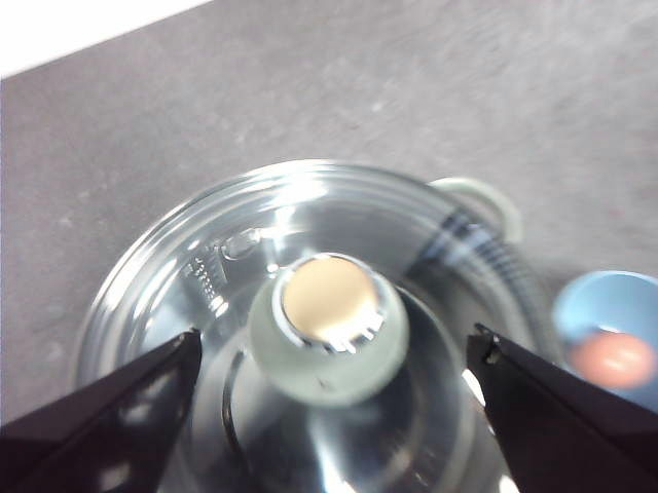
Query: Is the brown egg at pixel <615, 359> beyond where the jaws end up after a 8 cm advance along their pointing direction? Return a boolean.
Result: True
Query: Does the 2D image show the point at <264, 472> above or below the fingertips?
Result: Below
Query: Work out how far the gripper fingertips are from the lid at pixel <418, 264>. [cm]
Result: 18.3 cm
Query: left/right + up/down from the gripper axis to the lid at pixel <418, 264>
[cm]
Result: 5.4 cm to the right; 4.6 cm down
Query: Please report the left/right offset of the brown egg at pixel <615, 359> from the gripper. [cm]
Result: 20.3 cm to the right
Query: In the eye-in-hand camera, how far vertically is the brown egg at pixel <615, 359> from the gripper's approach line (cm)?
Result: 12.5 cm down
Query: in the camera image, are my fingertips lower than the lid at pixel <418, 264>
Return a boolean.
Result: True
